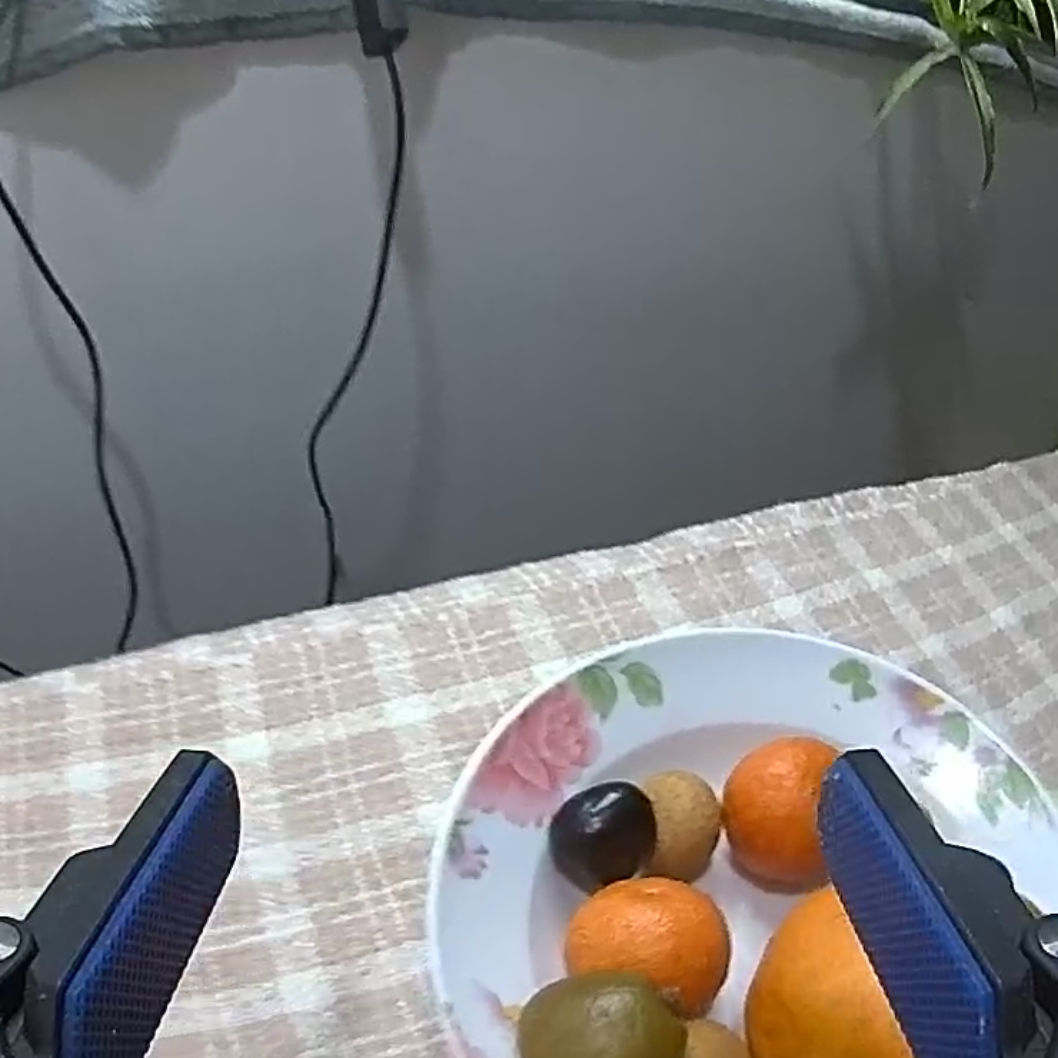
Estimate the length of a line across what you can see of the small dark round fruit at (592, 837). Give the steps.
Actual size ≈ 2.6 cm
Endpoints: (551, 852), (653, 816)
Size in the image = √((653 − 551)² + (852 − 816)²) = 108 px
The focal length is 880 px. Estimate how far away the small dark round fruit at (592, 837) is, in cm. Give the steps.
Depth = focal length × actual size ÷ size in the image = 880 × 2.6 ÷ 108 = 21.2 cm
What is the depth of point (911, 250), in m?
0.543
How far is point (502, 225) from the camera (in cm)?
42.0
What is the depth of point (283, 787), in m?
0.234
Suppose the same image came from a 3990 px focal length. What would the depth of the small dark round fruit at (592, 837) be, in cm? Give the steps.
Depth = focal length × actual size ÷ size in the image = 3990 × 2.6 ÷ 108 = 96.1 cm
